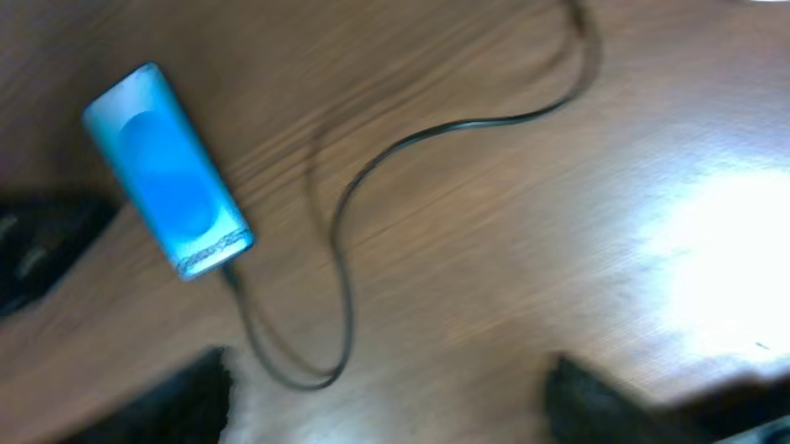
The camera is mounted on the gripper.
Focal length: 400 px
- How much further along its pointing direction must the tool tip go to reach the level of the phone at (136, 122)? Reply in plain English.
- 236 millimeters or so.
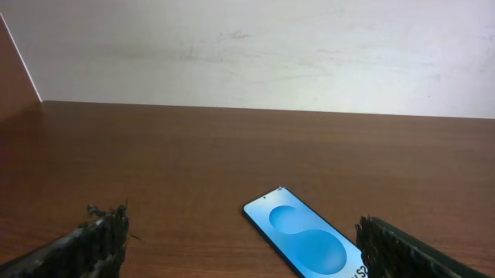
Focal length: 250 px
- How much further along its pointing direction must the tool tip go to reach the level of the phone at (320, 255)? Reply in plain English.
- 116 millimeters or so.
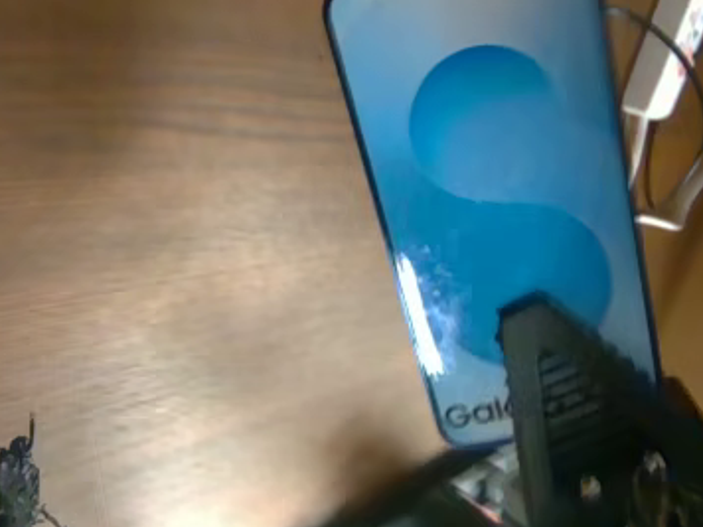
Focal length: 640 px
- How much further along its pointing direction must the tool tip go to reach the level of the phone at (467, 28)? Reply in plain English.
- 116 millimeters or so.
